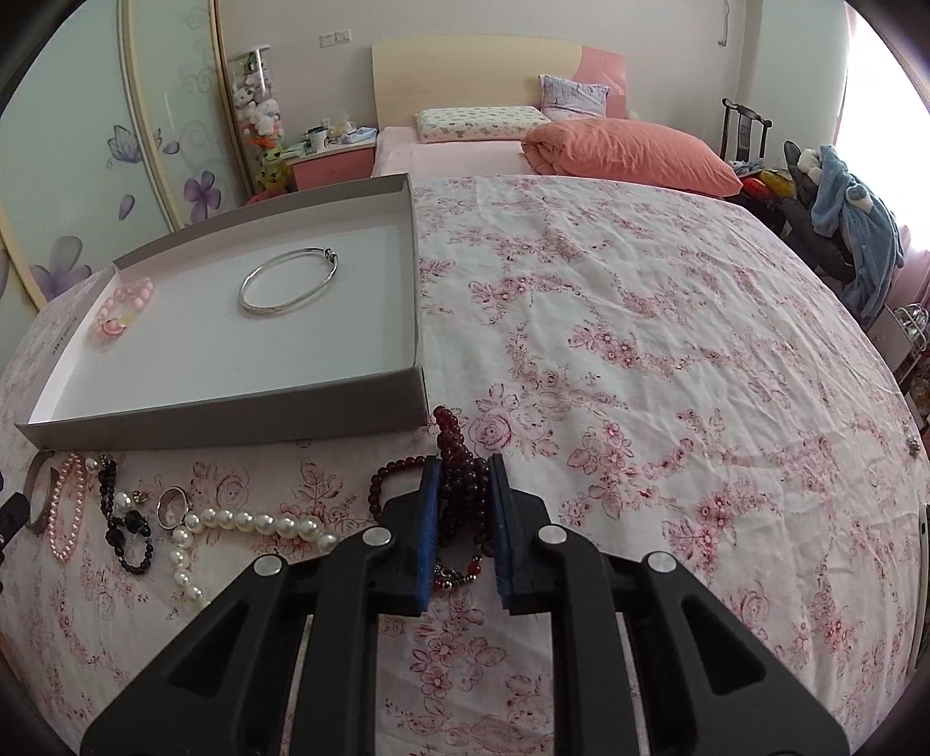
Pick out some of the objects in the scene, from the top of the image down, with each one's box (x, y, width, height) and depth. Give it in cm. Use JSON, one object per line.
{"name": "patterned pillow", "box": [539, 75, 71, 45], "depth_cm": 148.1}
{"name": "patterned pillow", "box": [417, 106, 132, 36], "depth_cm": 135.7}
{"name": "pink nightstand", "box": [287, 138, 90, 52], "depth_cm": 150.5}
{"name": "white gray box", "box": [17, 176, 411, 274], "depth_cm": 16.2}
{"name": "white pearl necklace", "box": [169, 508, 170, 94], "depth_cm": 10.8}

